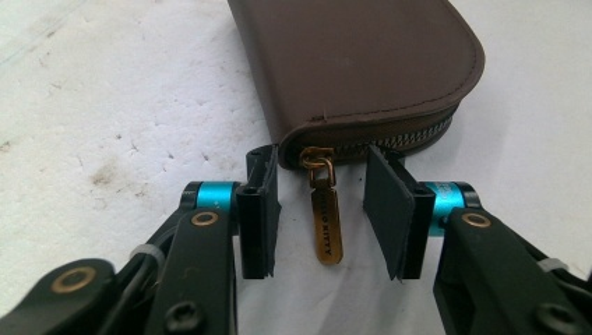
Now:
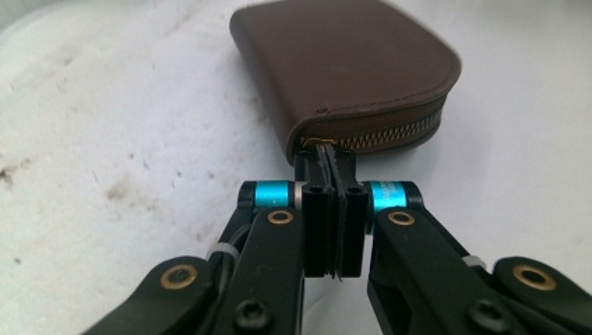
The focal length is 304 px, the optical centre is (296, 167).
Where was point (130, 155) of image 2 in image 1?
[117, 136]
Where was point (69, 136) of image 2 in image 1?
[52, 115]
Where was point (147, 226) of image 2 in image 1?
[135, 215]
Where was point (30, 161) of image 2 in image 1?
[10, 144]
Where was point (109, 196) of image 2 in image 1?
[94, 181]
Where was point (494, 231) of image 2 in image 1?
[530, 218]
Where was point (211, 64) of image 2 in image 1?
[206, 33]
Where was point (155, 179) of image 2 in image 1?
[144, 162]
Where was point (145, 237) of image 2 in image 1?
[133, 227]
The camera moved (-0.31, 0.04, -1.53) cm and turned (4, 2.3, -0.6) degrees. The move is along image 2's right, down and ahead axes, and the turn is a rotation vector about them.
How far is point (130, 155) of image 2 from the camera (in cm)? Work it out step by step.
In image 1: (117, 136)
Lens distortion: small
With the camera's turn undone = (117, 136) rotated by (-4, -2.3, 0.6) degrees = (101, 155)
Disparity in x = 101 - 130 = -29 px
Pixels from centre = 101 - 296 = -195 px
Depth = (focal length * move right - pixels from centre * move ahead) / disparity = (304 * (-0.31) - (-195) * (-1.53)) / (-29) = (-94.24 - 298.35) / (-29) = -392.59 / (-29) = 13.5 cm
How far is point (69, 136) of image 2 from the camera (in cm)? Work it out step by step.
In image 1: (52, 115)
Lens distortion: small
With the camera's turn undone = (52, 115) rotated by (-4, -2.3, 0.6) degrees = (34, 133)
Disparity in x = 34 - 69 = -35 px
Pixels from centre = 34 - 296 = -262 px
Depth = (focal length * move right - pixels from centre * move ahead) / disparity = (304 * (-0.31) - (-262) * (-1.53)) / (-35) = (-94.24 - 400.86) / (-35) = -495.1 / (-35) = 14.1 cm
